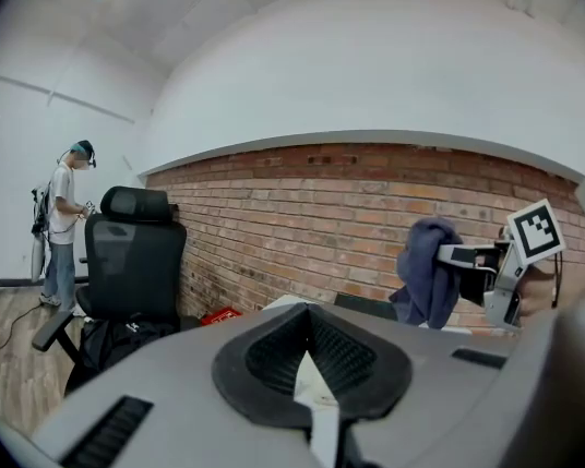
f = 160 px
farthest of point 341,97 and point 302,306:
point 341,97
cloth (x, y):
428,270
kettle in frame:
no
